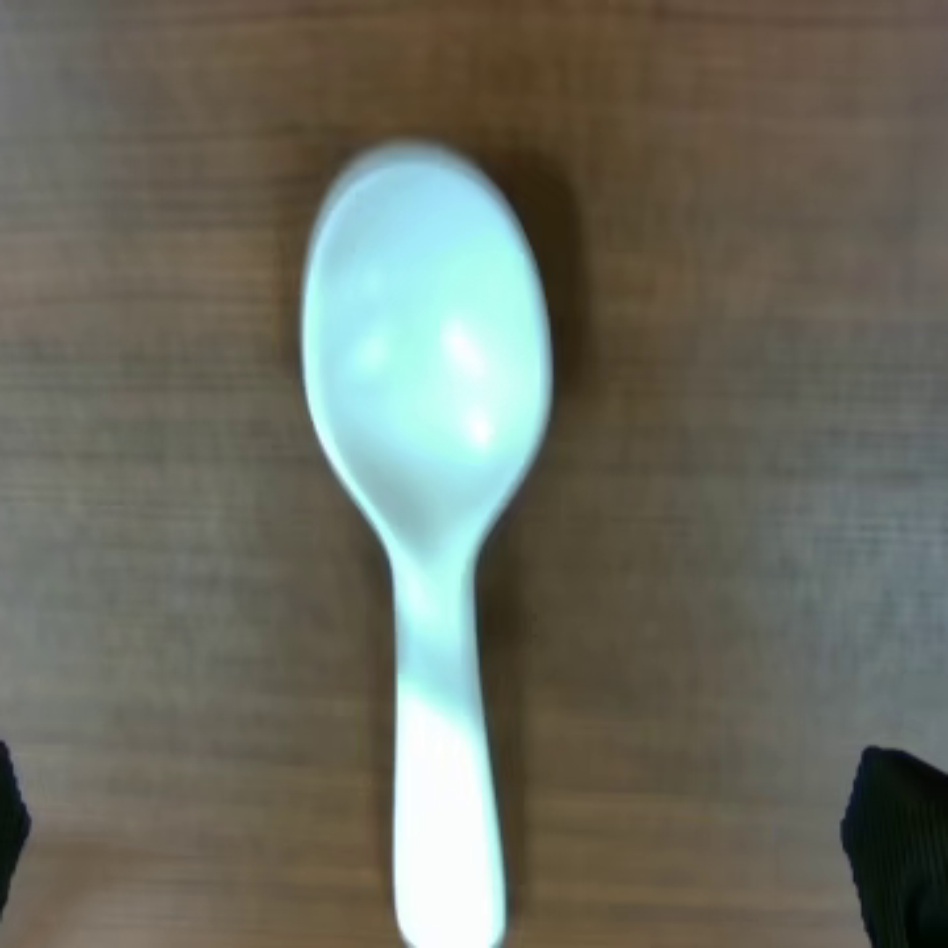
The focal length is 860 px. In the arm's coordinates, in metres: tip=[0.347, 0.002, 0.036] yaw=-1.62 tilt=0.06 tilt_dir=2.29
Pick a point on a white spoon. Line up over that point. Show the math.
White spoon: pixel (425, 333)
Where the gripper would land: (444, 590)
Gap right in the picture ≈ -0.003 m
Gap up in the picture ≈ 0.040 m
Picture right, in the arm's axes = (cos(yaw), sin(yaw)) = (cos(-1.62), sin(-1.62)) = (-0.049, -0.999)
Picture up, in the arm's axes = (-sin(yaw), cos(yaw)) = (0.999, -0.049)
Move = gap right * picture right + gap up * picture up = -0.003 * (-0.049, -0.999) + 0.040 * (0.999, -0.049) = (0.040, 0.001) m
New position = tip + move = (0.347, 0.002) + (0.040, 0.001) = (0.387, 0.003) m
Length of the move = sqrt(0.040^2 + 0.001^2) = 0.040 m
Lined up to begin with (within 0.02 m)? 0.040 >= 0.02, so no
